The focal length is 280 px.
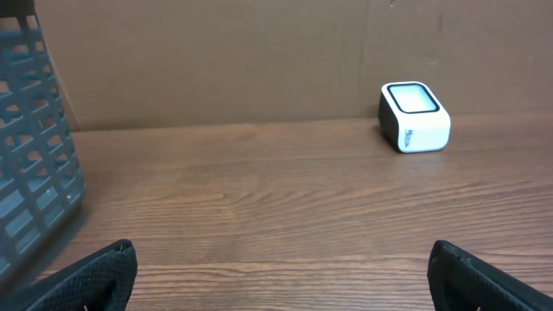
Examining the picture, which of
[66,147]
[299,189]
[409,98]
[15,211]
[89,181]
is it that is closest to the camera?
[15,211]

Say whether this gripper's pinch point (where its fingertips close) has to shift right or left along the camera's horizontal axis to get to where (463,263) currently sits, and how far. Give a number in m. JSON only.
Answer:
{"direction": "right", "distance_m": 0.051}

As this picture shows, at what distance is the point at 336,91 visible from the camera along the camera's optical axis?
23.80 inches

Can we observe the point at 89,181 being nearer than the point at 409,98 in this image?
Yes

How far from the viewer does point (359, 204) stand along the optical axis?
1.221 feet

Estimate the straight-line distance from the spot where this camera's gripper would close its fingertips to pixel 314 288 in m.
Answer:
0.199

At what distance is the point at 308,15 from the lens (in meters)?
0.532

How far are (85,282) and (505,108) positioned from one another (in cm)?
78.9

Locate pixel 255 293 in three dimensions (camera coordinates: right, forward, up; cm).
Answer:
(-2.1, 26.6, -13.0)

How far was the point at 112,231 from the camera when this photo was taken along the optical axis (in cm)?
34.6

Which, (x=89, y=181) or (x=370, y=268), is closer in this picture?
(x=370, y=268)

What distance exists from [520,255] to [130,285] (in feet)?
1.203

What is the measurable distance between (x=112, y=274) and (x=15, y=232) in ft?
0.842

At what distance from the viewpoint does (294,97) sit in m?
0.613

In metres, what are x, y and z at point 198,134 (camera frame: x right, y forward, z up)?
(-0.166, 0.587, 0.046)

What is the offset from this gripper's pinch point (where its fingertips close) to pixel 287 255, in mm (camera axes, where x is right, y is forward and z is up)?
(11, 209, -73)

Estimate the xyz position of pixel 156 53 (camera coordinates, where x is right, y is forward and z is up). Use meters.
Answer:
(-0.249, 0.574, 0.213)

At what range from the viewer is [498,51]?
21.93 inches

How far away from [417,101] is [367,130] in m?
0.110

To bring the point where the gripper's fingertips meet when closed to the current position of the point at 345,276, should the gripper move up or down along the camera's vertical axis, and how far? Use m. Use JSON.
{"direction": "down", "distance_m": 0.086}

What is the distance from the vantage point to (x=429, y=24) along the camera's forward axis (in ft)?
1.757

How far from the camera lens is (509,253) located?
0.293 meters

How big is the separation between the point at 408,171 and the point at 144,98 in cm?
55.5

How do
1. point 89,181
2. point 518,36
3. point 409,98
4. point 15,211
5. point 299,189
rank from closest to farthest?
point 15,211, point 299,189, point 89,181, point 409,98, point 518,36

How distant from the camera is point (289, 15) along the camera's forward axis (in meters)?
0.534

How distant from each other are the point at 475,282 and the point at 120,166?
20.76 inches
